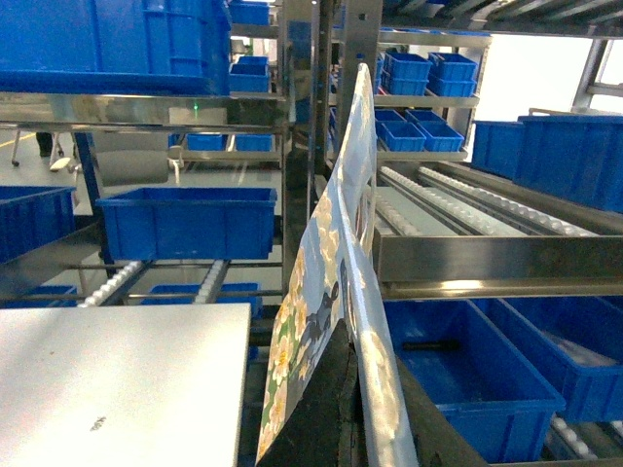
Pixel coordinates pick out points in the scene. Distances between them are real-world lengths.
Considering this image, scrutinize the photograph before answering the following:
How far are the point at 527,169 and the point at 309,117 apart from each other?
0.69 meters

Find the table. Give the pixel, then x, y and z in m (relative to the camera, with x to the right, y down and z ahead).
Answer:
[118,379], at (-0.269, 0.185, 0.520)

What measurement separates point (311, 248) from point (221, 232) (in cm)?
95.8

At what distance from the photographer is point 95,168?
1.26 m

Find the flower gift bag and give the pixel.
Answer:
[327,253]

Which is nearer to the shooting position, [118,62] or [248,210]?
[118,62]

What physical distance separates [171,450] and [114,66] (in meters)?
0.47

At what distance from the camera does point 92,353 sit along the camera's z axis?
56.3cm

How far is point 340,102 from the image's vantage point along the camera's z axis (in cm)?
61.3

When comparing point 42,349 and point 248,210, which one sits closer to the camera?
point 42,349

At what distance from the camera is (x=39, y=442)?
437 millimetres

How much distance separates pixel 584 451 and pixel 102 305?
3.610ft

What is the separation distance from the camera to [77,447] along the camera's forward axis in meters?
0.43

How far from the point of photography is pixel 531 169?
97.8 cm

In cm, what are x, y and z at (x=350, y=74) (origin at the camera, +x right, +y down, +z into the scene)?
(4.6, -24.8, 57.4)

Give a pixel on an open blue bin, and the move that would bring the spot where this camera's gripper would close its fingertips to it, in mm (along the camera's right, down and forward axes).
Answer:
(467, 370), offset (427, 355, 1045)

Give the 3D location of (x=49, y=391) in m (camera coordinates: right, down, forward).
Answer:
(-0.348, 0.193, 0.500)

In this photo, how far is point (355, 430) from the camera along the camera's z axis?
78 millimetres

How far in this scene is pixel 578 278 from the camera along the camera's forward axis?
0.60m

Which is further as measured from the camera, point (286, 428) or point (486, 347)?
point (486, 347)
